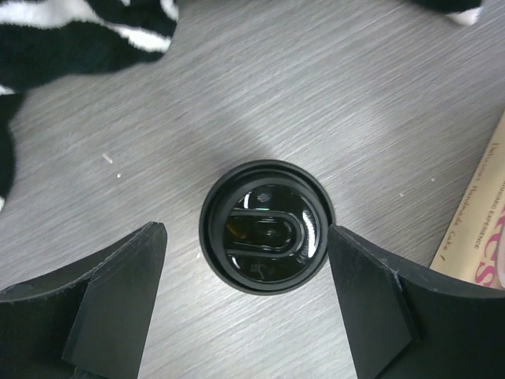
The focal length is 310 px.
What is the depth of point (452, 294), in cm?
6.3
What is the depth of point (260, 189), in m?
0.180
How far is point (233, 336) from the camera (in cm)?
30.5
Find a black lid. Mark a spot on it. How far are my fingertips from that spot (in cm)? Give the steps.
Where the fingertips would meet: pixel (246, 229), depth ≈ 14.9 cm
Black lid: pixel (267, 216), depth ≈ 18.2 cm
Ahead = object depth - fingertip depth = 18.2 - 14.9 = 3.3 cm
Right of the fingertips ≈ 1.1 cm
Down from the fingertips ≈ -0.3 cm
Distance = √(ahead² + right² + down²) = √(3.3² + 1.1² + (-0.3)²) = 3.5 cm
